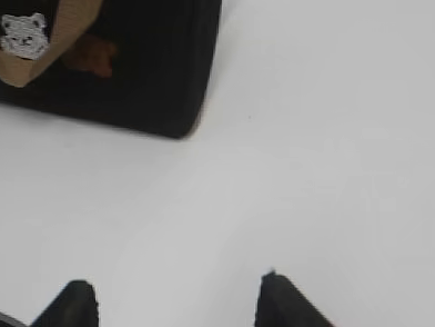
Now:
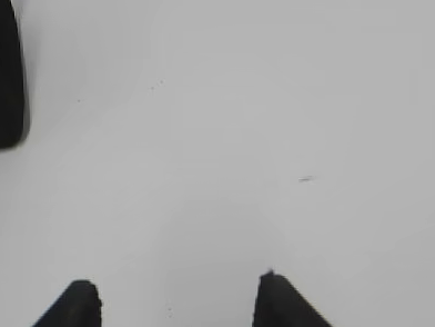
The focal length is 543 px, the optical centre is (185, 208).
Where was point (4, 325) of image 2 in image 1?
[123, 292]
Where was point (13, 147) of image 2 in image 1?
[178, 139]
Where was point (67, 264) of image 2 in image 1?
[193, 259]
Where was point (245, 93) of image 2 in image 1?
[412, 161]
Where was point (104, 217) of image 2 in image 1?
[240, 230]
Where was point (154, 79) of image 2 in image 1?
[326, 119]
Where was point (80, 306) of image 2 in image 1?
on the gripper
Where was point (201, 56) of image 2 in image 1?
[378, 111]
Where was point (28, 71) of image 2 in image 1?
[212, 75]
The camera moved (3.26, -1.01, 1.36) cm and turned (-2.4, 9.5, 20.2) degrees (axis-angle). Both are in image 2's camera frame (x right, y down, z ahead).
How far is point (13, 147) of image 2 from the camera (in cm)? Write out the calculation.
Match in image 1: (178, 139)
Lens distortion: small
With the camera's turn undone = (178, 139) rotated by (2.4, -9.5, -20.2) degrees = (60, 137)
Parallax in x = 60 - 13 = 47 px
Pixels from centre = 60 - 185 = -125 px
Depth = (focal length · move right - pixels from centre · move ahead) / parallax = (543 · 3.26 - (-125) · 1.36) / 47 = (1770.18 - (-170)) / 47 = 1940.18 / 47 = 41.3 cm
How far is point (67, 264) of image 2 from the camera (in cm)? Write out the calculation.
Match in image 1: (193, 259)
Lens distortion: small
With the camera's turn undone = (193, 259) rotated by (2.4, -9.5, -20.2) degrees = (118, 247)
Parallax in x = 118 - 67 = 51 px
Pixels from centre = 118 - 185 = -67 px
Depth = (focal length · move right - pixels from centre · move ahead) / parallax = (543 · 3.26 - (-67) · 1.36) / 51 = (1770.18 - (-91.12)) / 51 = 1861.3 / 51 = 36.5 cm
